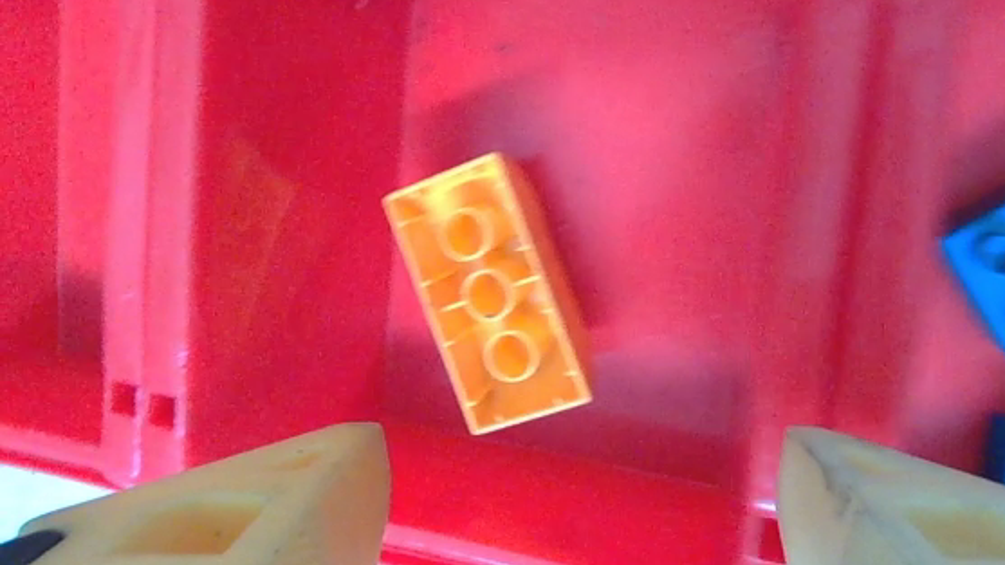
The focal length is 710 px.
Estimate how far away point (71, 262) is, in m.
0.23
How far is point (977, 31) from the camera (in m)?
0.17
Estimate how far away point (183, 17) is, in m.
0.13
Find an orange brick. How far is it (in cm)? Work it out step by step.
Pixel: (486, 293)
Edges: (447, 173), (541, 415)
Apparent size = √((541 - 447)² + (415 - 173)²) = 260 px
Physical size ≈ 6.4 cm
Distance from the camera = focal length × physical size / apparent size = 710 × 6.4 / 260 = 17.5 cm
